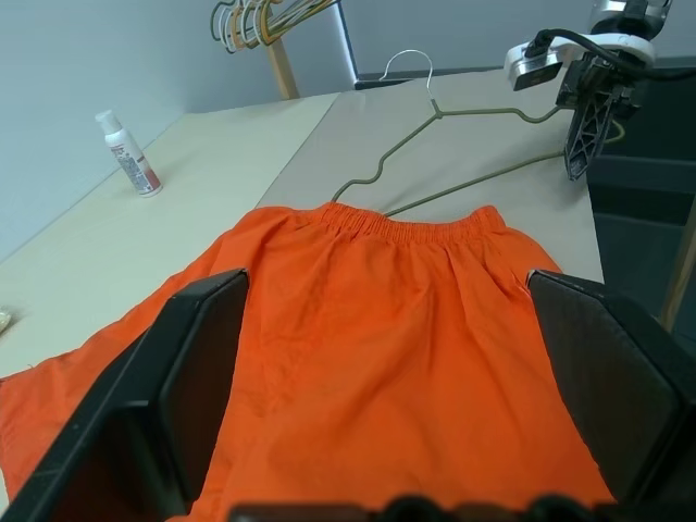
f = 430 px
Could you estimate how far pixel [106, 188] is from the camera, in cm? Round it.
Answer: It's roughly 76 centimeters from the lens.
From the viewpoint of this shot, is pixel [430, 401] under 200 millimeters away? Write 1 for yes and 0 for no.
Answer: 0
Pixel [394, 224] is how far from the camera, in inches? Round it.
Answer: The camera is 16 inches from pixel [394, 224].
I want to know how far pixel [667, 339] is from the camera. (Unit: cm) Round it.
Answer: The camera is 7 centimeters from pixel [667, 339].
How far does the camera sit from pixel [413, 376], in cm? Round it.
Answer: Approximately 29 centimeters.
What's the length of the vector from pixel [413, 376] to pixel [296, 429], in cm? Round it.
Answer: Straight line: 8 centimeters.
